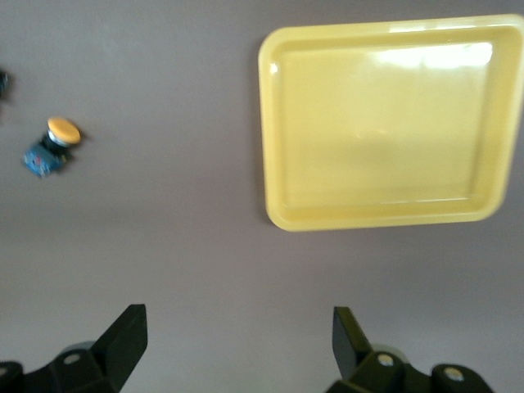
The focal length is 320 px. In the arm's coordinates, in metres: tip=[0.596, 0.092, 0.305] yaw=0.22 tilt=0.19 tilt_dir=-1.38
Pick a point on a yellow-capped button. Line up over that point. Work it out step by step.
Yellow-capped button: at (62, 128)
Spot straight below the gripper: (255, 175)
Error right in the picture ≈ -0.252 m
Error up in the picture ≈ 0.074 m
Picture right, in the arm's axes = (cos(yaw), sin(yaw)) = (cos(0.22), sin(0.22)) = (0.976, 0.218)
Picture up, in the arm's axes = (-sin(yaw), cos(yaw)) = (-0.218, 0.976)
Move = error right × picture right + error up × picture up = -0.252 × (0.976, 0.218) + 0.074 × (-0.218, 0.976) = (-0.262, 0.017) m
Goal = tip + move = (0.596, 0.092) + (-0.262, 0.017) = (0.334, 0.109) m
Length of the move = √((-0.262)² + 0.017²) = 0.263 m
Lined up before the move (within 0.02 m)? 0.263 ≥ 0.02, so no
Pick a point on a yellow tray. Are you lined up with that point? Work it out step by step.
Yellow tray: at (390, 118)
Spot straight below the gripper: (255, 175)
Error right in the picture ≈ 0.188 m
Error up in the picture ≈ 0.079 m
Picture right, in the arm's axes = (cos(yaw), sin(yaw)) = (cos(0.22), sin(0.22)) = (0.976, 0.218)
Picture up, in the arm's axes = (-sin(yaw), cos(yaw)) = (-0.218, 0.976)
Move = error right × picture right + error up × picture up = 0.188 × (0.976, 0.218) + 0.079 × (-0.218, 0.976) = (0.166, 0.118) m
Goal = tip + move = (0.596, 0.092) + (0.166, 0.118) = (0.762, 0.210) m
Length of the move = √(0.166² + 0.118²) = 0.204 m
Lined up (within 0.02 m)? 0.204 ≥ 0.02, so no
